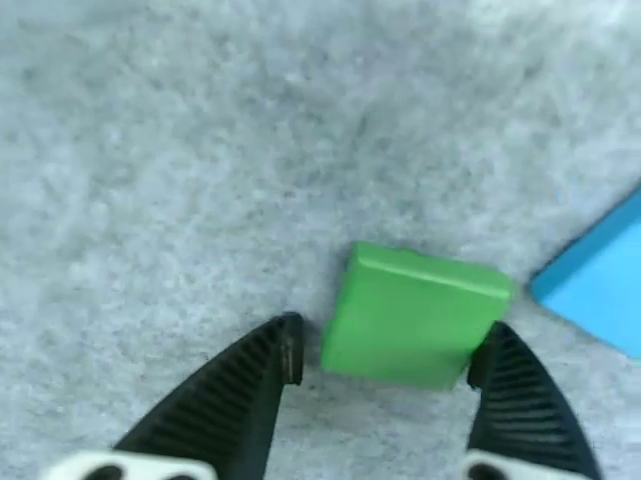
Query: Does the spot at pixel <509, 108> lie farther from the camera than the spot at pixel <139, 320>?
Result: No
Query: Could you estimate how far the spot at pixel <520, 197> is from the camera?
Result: Roughly 3.6 inches
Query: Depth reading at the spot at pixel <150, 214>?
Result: Roughly 3.9 inches
